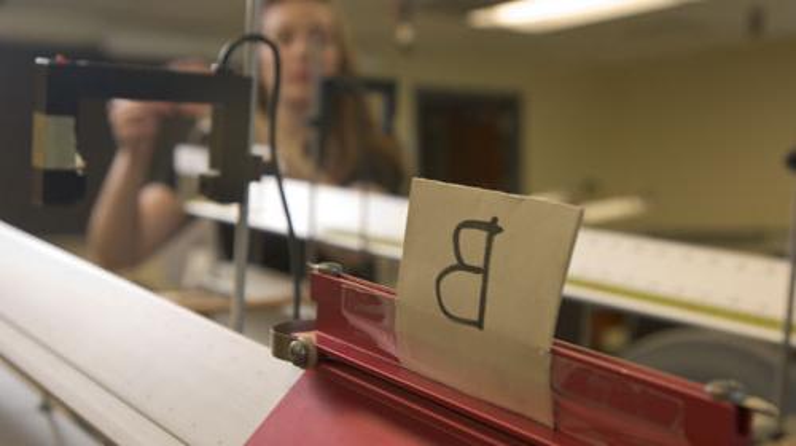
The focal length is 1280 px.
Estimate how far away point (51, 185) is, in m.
0.78
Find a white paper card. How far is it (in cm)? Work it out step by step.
Position in the image: (483, 290)
Edge pixels: (473, 188), (499, 405)
Span in the image = √((499 - 473)² + (405 - 188)²) = 219 px
True span ≈ 9.8 cm
Depth = focal length × true span / span in the image = 1280 × 9.8 / 219 = 57.3 cm
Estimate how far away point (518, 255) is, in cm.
56.0
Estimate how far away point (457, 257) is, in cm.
58.5
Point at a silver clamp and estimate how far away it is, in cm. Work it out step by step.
Position in the image: (739, 397)
Edge pixels: (706, 384), (779, 413)
Span in the image = √((779 - 706)² + (413 - 384)²) = 79 px
True span ≈ 3.0 cm
Depth = focal length × true span / span in the image = 1280 × 3.0 / 79 = 48.6 cm
